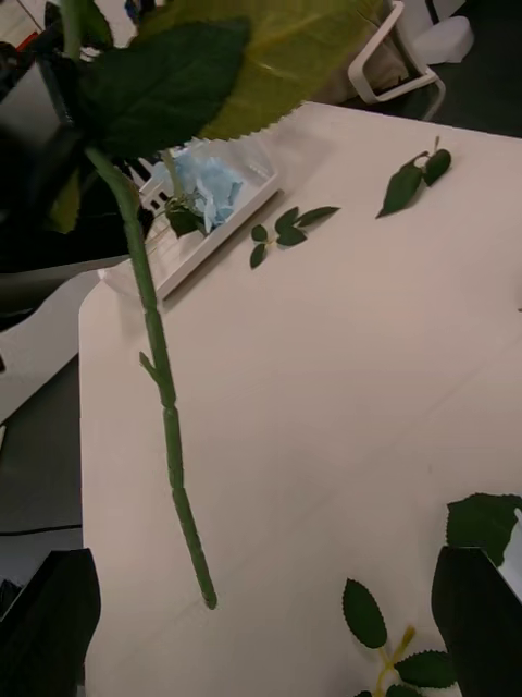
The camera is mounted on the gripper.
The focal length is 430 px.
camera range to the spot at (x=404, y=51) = 117 centimeters.
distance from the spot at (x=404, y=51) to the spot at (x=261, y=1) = 136 centimeters.
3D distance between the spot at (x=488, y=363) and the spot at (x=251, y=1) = 33 centimeters.
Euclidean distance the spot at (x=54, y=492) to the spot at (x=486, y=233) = 239 centimeters.
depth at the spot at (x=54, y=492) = 225 centimeters.
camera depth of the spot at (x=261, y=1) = 11 centimeters.
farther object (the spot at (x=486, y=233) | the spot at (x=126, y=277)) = The spot at (x=126, y=277).
